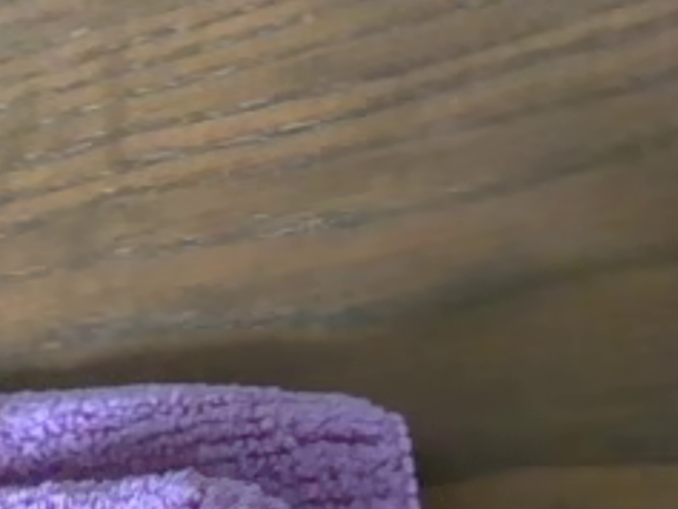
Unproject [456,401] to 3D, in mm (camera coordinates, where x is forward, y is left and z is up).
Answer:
(142, -17, -22)

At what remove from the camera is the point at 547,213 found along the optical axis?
0.146 m

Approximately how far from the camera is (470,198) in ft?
0.492

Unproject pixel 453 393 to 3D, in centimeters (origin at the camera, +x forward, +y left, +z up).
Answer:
(14.2, -1.6, -2.1)

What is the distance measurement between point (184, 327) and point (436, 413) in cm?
4.5

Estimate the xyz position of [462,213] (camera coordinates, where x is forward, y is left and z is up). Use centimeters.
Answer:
(15.0, -1.8, 0.6)

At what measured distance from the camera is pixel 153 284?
0.525 feet

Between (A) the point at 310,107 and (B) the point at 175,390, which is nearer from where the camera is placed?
(B) the point at 175,390

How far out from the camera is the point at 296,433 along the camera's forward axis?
0.131m

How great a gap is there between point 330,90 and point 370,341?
0.145 ft

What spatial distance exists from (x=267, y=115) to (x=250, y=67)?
10 millimetres

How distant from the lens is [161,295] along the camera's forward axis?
0.522 ft

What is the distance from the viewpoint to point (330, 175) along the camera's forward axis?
15.7cm

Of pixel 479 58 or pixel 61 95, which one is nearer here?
pixel 479 58

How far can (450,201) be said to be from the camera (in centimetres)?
15.0

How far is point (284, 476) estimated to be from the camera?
12.9 cm

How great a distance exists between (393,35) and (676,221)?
0.054m

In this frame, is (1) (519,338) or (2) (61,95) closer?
(1) (519,338)

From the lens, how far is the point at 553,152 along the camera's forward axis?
0.149 m

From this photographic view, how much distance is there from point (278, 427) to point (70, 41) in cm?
9.3

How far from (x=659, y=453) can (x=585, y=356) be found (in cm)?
1.6
